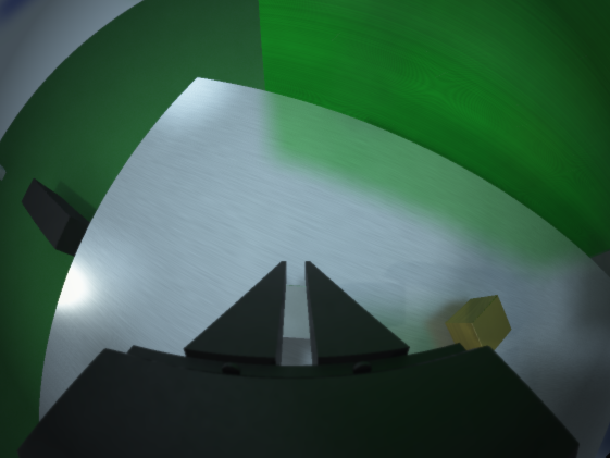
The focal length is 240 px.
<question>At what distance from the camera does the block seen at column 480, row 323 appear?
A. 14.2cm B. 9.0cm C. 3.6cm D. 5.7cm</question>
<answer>A.</answer>
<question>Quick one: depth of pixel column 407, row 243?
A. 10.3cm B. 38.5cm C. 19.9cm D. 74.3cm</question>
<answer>C.</answer>
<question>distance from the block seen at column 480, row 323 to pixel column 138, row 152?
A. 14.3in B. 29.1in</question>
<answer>A.</answer>
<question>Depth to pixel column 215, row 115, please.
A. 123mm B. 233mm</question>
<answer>B.</answer>
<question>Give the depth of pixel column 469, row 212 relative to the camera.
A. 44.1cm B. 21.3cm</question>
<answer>B.</answer>
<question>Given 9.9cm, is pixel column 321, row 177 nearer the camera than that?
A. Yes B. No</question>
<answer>B.</answer>
